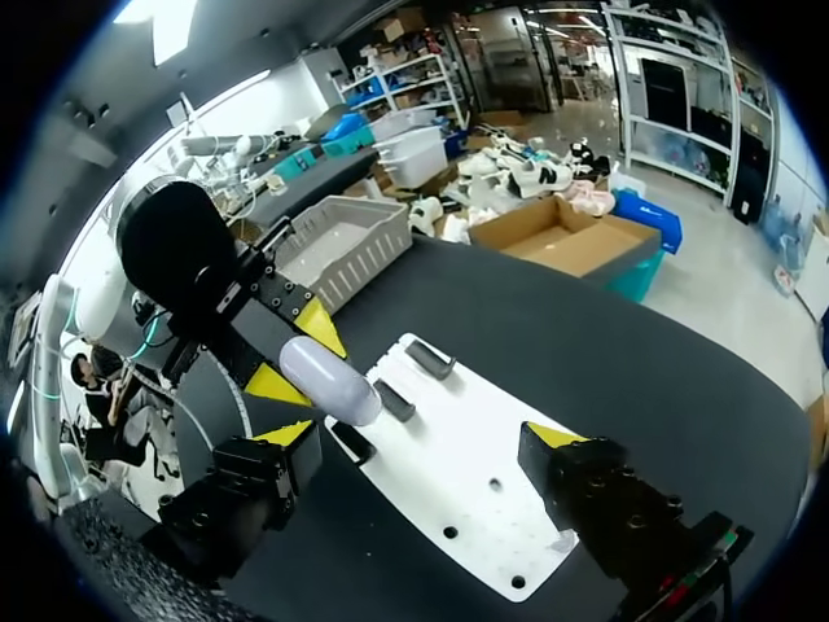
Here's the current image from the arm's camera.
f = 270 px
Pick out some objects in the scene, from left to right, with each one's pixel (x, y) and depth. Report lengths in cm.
1. gray plastic crate: [340, 244]; 60.5 cm
2. teal plastic bin: [351, 143]; 175.0 cm
3. white plastic bin: [394, 123]; 219.8 cm
4. brown cardboard box: [406, 100]; 277.9 cm
5. white plastic bin: [412, 141]; 141.7 cm
6. white plastic bin: [415, 169]; 149.4 cm
7. white board with holes: [452, 471]; 22.9 cm
8. white shoe: [479, 163]; 112.0 cm
9. brown cardboard box: [504, 118]; 211.1 cm
10. white shoe: [531, 178]; 69.1 cm
11. brown cardboard box: [547, 231]; 75.7 cm
12. teal plastic bin: [635, 284]; 84.5 cm

